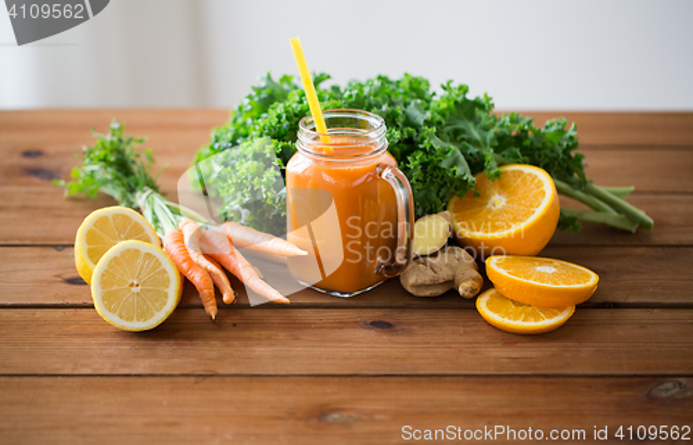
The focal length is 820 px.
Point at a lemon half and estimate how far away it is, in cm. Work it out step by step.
Location: (136, 286)
Edge pixels: (132, 330), (139, 241)
Span in pixels = √((139 - 132)² + (330 - 241)²) = 89 px
Physical span ≈ 6.1 cm
Distance from the camera = focal length × physical span / span in pixels = 820 × 6.1 / 89 = 56.2 cm
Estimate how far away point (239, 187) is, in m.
0.643
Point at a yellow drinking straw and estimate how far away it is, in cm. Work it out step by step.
Location: (311, 92)
Edge pixels: (294, 38), (329, 153)
Span in pixels = √((329 - 294)² + (153 - 38)²) = 120 px
Physical span ≈ 8.3 cm
Distance from the camera = focal length × physical span / span in pixels = 820 × 8.3 / 120 = 56.7 cm
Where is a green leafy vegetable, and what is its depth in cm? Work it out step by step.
Location: (412, 140)
Edge pixels: (212, 136), (649, 219)
Span in pixels = √((649 - 212)² + (219 - 136)²) = 445 px
Physical span ≈ 36.0 cm
Distance from the camera = focal length × physical span / span in pixels = 820 × 36.0 / 445 = 66.3 cm
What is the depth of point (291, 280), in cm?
62.3
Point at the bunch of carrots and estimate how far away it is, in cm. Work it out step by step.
Location: (176, 221)
Edge pixels: (82, 151), (287, 301)
Span in pixels = √((287 - 82)² + (301 - 151)²) = 254 px
Physical span ≈ 20.5 cm
Distance from the camera = focal length × physical span / span in pixels = 820 × 20.5 / 254 = 66.2 cm
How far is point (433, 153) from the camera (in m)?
0.633
